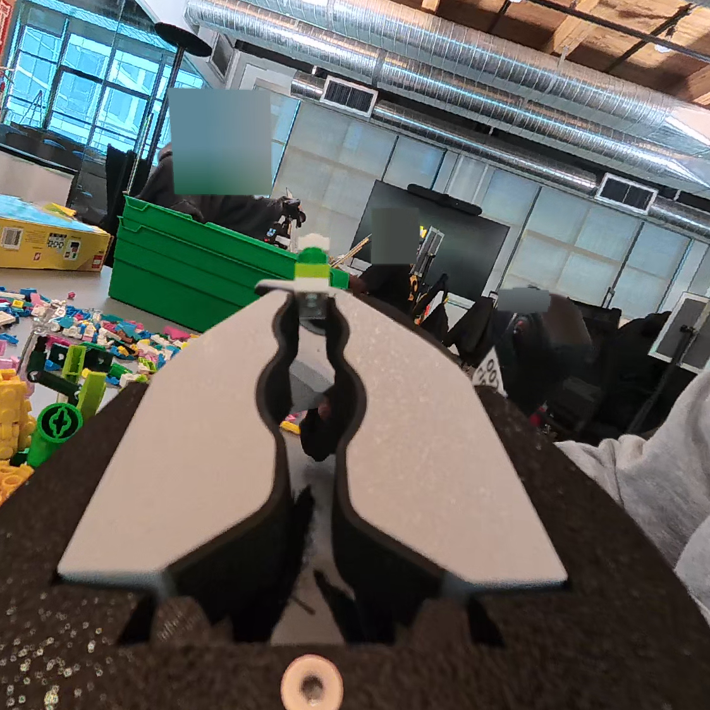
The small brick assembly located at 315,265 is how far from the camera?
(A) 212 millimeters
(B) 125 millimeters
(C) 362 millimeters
B

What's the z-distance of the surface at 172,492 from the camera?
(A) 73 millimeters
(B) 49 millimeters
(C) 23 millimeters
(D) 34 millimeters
A

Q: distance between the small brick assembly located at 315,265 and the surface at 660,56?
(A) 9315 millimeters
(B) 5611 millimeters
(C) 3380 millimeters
B

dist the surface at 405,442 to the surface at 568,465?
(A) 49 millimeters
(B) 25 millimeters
B

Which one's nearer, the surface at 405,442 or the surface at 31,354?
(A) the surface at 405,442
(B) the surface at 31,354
A

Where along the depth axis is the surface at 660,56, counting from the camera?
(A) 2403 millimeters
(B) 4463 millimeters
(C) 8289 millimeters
B

